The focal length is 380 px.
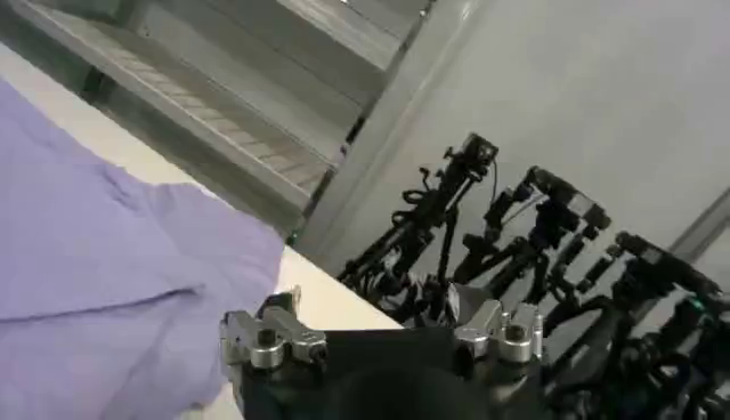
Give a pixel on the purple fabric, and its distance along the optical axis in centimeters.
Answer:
[103,261], 30.9 centimeters

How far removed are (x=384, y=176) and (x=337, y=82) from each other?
0.351m

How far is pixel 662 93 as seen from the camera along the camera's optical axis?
47.39 inches

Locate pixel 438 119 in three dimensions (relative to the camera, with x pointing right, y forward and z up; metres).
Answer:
(0.235, 1.291, 0.334)

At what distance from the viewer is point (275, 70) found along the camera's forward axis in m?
1.212

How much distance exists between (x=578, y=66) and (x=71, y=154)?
53.50 inches

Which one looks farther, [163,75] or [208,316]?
[163,75]

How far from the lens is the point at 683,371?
897 millimetres

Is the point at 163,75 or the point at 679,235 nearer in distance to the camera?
the point at 163,75

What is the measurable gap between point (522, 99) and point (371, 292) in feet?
2.704

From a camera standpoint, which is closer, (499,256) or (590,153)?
(499,256)

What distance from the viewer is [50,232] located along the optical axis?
0.304 m

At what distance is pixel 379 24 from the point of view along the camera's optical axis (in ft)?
3.770

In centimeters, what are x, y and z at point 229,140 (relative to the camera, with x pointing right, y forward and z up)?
(-33.1, 89.3, 18.0)

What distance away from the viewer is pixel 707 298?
80.1 cm

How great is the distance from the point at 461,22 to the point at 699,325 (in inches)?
39.58

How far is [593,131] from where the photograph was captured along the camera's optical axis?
1258 millimetres

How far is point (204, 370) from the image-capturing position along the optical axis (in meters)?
0.278
